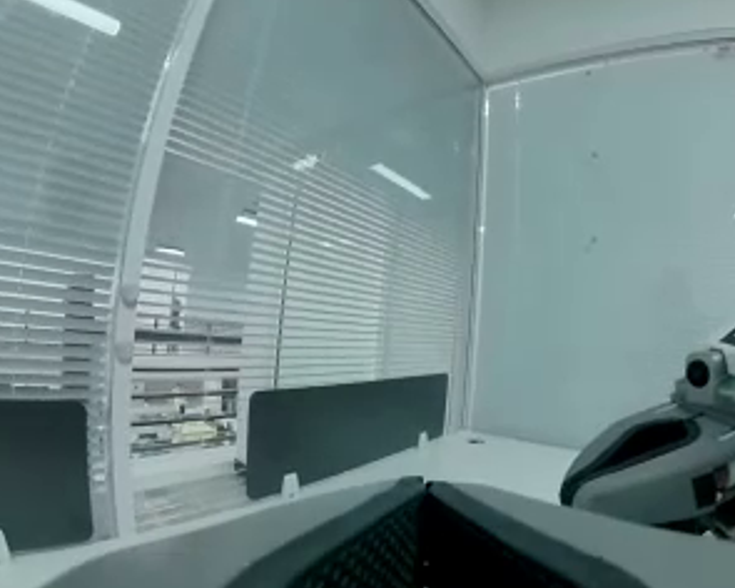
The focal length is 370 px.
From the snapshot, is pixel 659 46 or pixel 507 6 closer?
pixel 659 46

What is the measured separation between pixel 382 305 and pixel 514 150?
3.201 feet

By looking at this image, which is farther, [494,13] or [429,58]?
[494,13]

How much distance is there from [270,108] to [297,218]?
0.871 ft

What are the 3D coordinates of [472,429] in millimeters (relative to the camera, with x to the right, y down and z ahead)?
(433, 579, 1495)

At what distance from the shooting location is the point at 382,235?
113.0 cm

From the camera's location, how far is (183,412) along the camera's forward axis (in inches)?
26.73

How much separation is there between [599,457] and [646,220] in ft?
4.409

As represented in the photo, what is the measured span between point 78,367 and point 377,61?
1132mm

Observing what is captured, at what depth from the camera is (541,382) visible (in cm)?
132.9

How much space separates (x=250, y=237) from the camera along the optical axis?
2.635 ft

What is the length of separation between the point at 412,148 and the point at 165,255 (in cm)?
88.7

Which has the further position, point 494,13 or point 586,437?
point 494,13

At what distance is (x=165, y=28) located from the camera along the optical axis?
0.617 meters

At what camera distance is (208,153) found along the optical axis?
0.723 meters

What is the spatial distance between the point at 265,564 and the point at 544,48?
200.6 centimetres

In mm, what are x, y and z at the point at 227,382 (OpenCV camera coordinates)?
(-289, 180, 756)

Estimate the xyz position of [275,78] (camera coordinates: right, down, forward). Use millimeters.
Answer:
(-229, -511, 832)

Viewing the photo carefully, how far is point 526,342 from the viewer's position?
4.562 ft

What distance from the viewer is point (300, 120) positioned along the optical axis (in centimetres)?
89.2

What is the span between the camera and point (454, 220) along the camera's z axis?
1.453m
